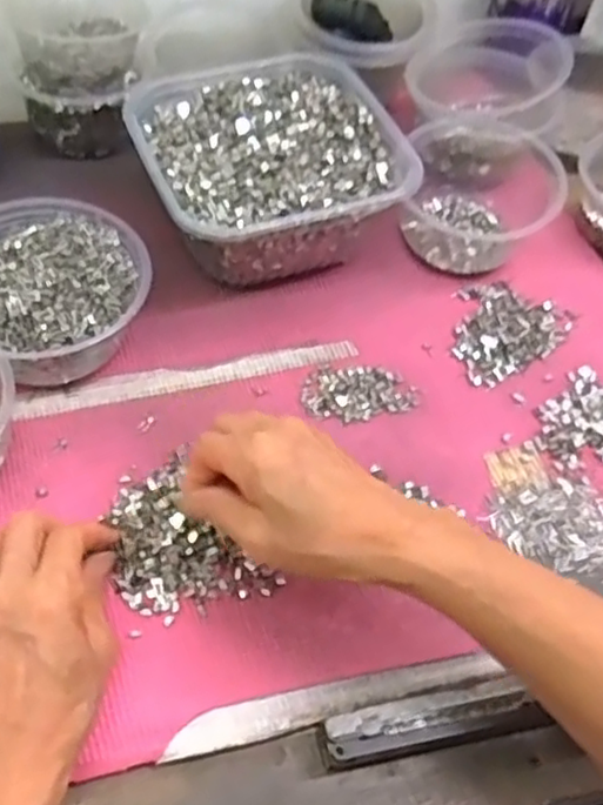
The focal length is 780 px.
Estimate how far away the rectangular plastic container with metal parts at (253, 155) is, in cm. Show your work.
Edge pixels: (160, 200), (407, 137)
Actual size ≈ 18.2 cm
Size in pixels = sqrt((407 - 160)^2 + (200 - 137)^2) = 255 px
Depth = focal length * actual size / size in pixels = 780 * 18.2 / 255 = 55.7 cm
